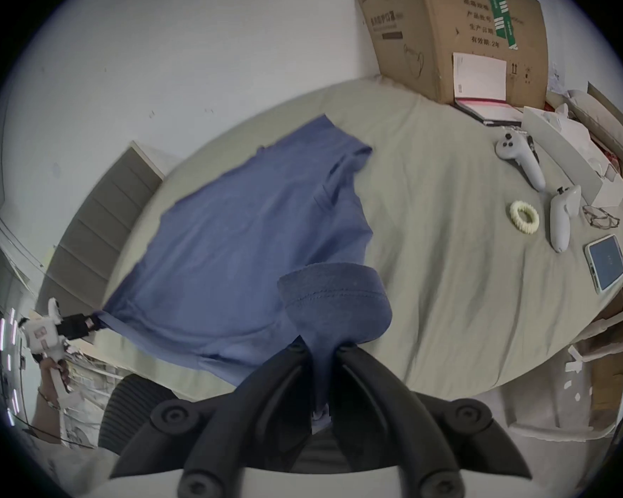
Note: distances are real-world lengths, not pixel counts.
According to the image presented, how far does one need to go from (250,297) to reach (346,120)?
484mm

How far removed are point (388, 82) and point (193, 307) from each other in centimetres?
98.9

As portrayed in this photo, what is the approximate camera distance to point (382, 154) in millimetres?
324

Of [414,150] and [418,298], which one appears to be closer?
[418,298]

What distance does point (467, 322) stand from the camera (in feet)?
0.483

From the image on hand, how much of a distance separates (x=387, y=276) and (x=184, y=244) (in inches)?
16.93

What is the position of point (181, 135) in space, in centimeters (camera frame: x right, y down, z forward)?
(-80.5, -70.1, 94.5)

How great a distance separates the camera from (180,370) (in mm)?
243

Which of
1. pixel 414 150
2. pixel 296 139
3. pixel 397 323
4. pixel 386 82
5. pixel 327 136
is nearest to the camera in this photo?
pixel 397 323

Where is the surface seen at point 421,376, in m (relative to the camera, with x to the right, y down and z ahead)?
(0.101, 0.118, 0.142)

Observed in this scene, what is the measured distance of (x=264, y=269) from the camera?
27.6 centimetres

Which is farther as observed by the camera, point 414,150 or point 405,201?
point 414,150

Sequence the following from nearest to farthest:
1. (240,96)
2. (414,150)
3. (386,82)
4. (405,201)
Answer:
1. (405,201)
2. (414,150)
3. (386,82)
4. (240,96)

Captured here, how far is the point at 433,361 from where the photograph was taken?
0.144 m

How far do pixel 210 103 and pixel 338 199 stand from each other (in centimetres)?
108.7

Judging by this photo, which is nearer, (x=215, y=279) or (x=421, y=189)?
(x=421, y=189)

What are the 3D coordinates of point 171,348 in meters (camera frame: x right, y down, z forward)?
(-0.236, 0.164, 0.257)

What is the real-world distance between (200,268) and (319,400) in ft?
1.091

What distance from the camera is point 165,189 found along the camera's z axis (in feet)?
2.817

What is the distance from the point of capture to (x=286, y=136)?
490 millimetres

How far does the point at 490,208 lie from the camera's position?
0.196m

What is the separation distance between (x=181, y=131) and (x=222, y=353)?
1297 mm

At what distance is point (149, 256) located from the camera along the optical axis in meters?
0.480
